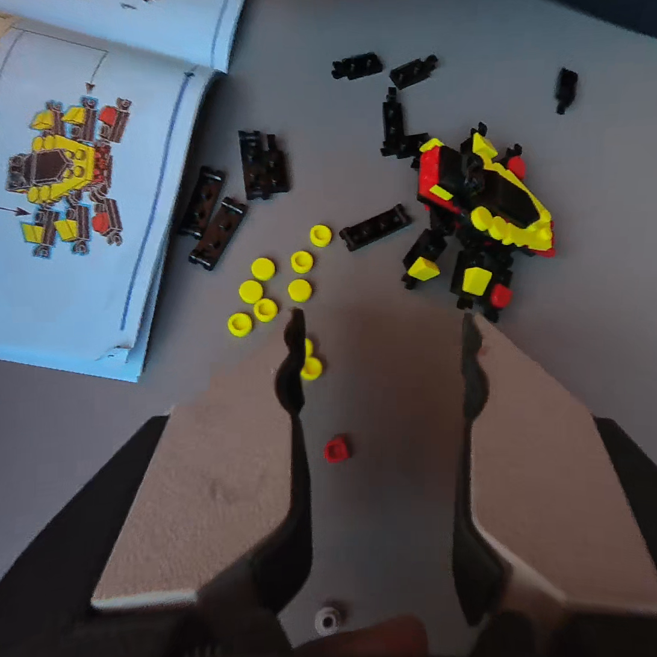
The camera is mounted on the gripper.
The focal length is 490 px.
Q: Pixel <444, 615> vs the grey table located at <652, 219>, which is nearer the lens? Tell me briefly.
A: Pixel <444, 615>, it seems.
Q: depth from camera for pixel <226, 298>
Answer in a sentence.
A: The camera is 18.0 centimeters from pixel <226, 298>.
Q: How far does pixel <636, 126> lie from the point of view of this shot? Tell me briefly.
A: About 22.5 centimeters.
